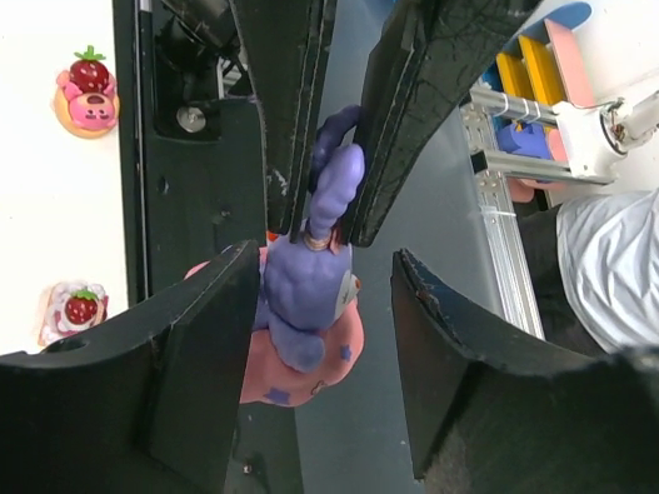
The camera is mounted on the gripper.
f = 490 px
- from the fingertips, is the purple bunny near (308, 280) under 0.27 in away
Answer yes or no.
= no
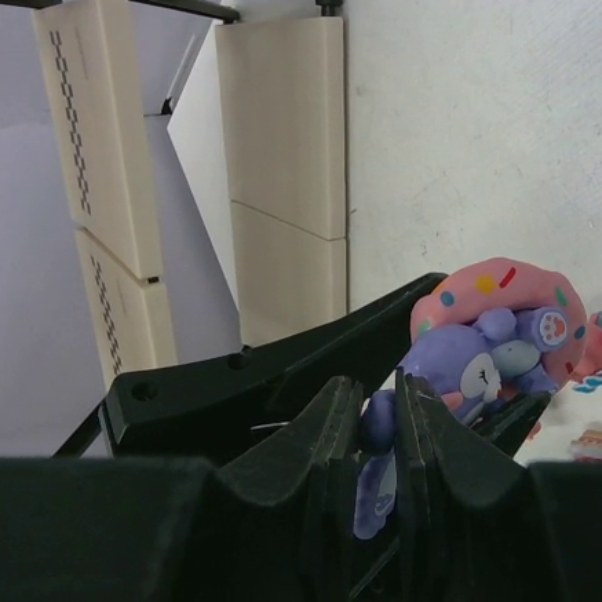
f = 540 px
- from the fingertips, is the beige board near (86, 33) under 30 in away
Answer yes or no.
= yes
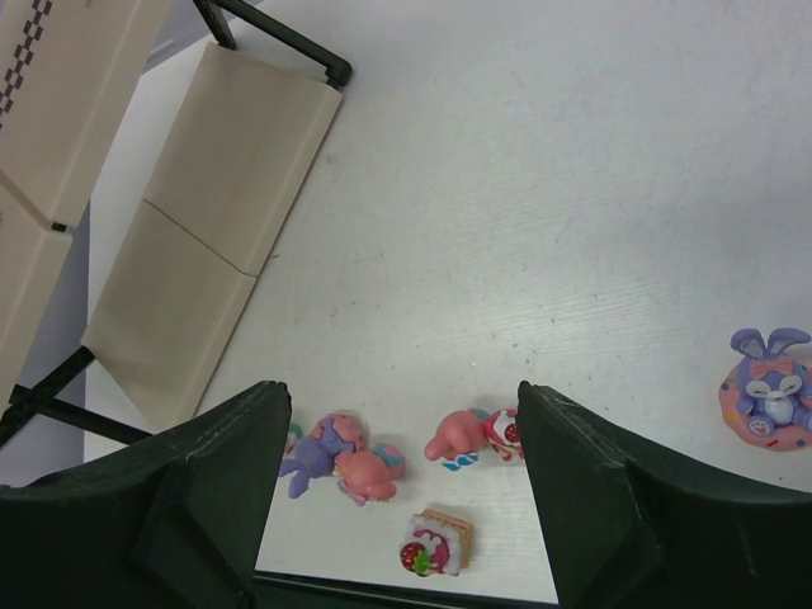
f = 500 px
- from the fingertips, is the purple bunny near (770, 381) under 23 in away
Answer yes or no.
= yes
